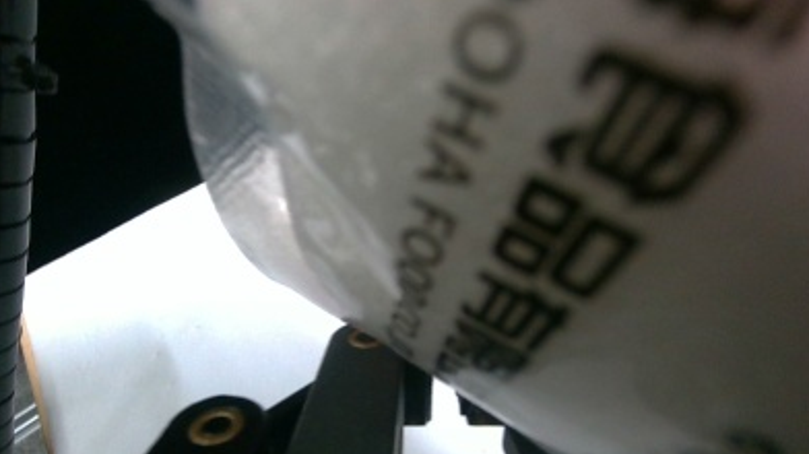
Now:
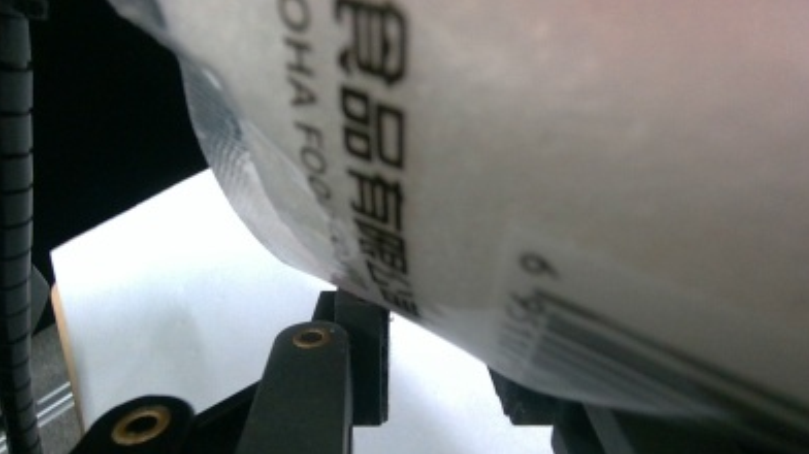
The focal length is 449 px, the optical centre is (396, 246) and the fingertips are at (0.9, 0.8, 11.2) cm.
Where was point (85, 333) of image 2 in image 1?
[55, 365]
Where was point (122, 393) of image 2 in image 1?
[97, 432]
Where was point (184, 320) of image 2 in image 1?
[160, 352]
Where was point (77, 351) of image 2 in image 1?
[47, 385]
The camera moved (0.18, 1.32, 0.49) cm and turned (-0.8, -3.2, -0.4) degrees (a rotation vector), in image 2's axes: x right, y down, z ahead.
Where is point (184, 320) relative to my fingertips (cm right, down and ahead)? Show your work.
Match in image 1: (160, 352)
Lens distortion: small
Corrected for the turn = (160, 352) rotated by (0.8, 3.2, 0.4) degrees = (191, 341)
Parallax in y = 341 - 320 = 21 px
Pixels from centre = 341 - 246 = 95 px
Depth = (focal length * move down - pixels from centre * move ahead) / parallax = (449 * 1.32 - 95 * 0.49) / 21 = (592.68 - 46.55) / 21 = 546.13 / 21 = 26.0 cm
Right of the camera = (x - centre x) * depth / focal length = (184 - 396) * 26.0 / 449 = -12.3 cm
Down from the camera = (y - centre y) * depth / focal length = (320 - 246) * 26.0 / 449 = 4.3 cm
From the fingertips = (right, down, depth) - fingertips = (-12.3, 4.3, 26.0) - (0.9, 0.8, 11.2) = (-13.2, 3.5, 14.8) cm
Would the fingertips close on that exact spot? no
